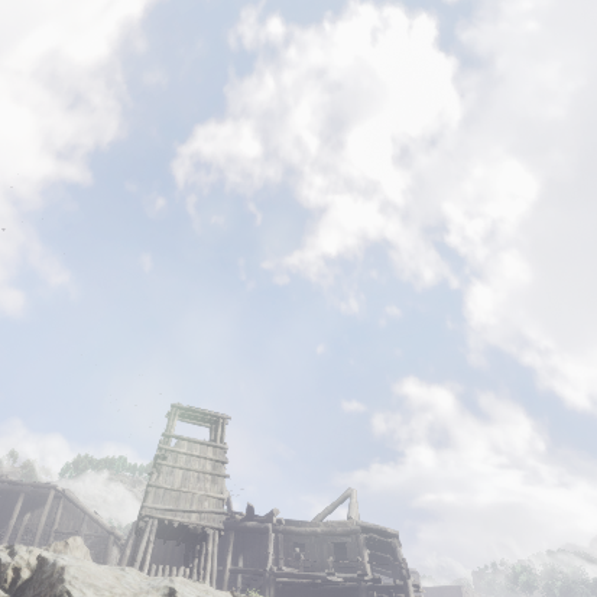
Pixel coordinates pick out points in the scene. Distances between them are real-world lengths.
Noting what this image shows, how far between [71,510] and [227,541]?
18.3 metres

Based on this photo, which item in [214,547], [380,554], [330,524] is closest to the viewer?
[214,547]

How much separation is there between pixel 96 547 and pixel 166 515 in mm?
20316

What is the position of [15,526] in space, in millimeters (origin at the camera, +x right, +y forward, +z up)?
(-22927, 35160, -18900)

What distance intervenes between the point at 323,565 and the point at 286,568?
308cm

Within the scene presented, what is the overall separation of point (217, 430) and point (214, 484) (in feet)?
9.46

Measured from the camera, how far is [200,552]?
74.1 ft

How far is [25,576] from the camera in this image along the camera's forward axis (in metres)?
11.4

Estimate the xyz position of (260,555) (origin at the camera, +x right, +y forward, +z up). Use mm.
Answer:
(-2490, 27537, -15540)

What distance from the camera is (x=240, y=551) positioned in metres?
27.7

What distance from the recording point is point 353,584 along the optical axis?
81.6ft

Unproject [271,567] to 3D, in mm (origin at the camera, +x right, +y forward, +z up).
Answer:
(-1719, 24990, -14670)

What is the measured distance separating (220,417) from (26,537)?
2392 centimetres

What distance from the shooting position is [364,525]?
91.7 feet

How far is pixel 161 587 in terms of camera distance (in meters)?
12.8

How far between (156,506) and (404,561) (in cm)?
1290

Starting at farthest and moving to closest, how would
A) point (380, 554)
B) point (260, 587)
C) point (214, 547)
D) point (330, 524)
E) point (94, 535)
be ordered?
point (94, 535)
point (380, 554)
point (330, 524)
point (260, 587)
point (214, 547)

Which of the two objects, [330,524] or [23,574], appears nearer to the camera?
[23,574]

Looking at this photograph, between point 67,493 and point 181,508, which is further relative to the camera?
point 67,493

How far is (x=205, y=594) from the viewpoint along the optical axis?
13.5 meters

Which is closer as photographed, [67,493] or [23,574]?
[23,574]

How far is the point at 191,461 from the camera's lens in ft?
73.2

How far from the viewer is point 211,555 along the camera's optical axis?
20208 millimetres
